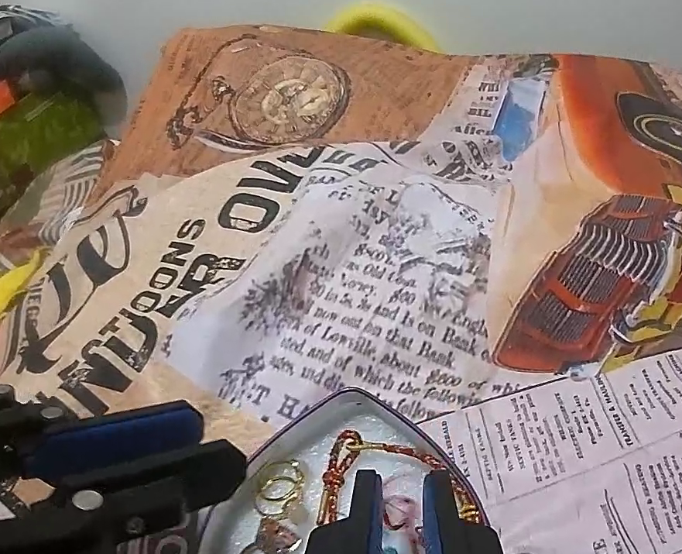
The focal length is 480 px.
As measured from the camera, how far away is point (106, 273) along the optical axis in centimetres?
31.0

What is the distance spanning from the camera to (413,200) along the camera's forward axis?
272mm

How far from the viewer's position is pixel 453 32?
1148mm

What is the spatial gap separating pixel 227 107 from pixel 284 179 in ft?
0.797

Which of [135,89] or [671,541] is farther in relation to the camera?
[135,89]

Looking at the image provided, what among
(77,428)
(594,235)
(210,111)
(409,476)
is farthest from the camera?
(210,111)

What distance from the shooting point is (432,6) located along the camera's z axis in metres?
1.115

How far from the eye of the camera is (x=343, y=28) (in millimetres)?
1201

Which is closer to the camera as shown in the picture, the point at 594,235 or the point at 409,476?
the point at 409,476

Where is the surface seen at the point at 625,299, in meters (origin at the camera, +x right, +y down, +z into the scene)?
(0.153, 0.007, 0.226)

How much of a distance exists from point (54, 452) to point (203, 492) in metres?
0.045

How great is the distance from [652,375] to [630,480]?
2.34 inches

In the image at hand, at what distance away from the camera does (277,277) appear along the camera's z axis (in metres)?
0.241

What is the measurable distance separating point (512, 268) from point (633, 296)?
0.240ft

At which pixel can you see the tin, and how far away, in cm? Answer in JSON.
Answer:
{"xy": [347, 399], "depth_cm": 17.8}

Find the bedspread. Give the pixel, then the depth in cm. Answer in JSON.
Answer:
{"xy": [641, 476], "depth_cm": 14.5}

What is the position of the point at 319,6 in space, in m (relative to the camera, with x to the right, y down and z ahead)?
(-0.079, -0.767, 1.193)

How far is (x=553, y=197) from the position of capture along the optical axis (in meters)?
0.317

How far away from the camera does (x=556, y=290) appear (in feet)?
0.746
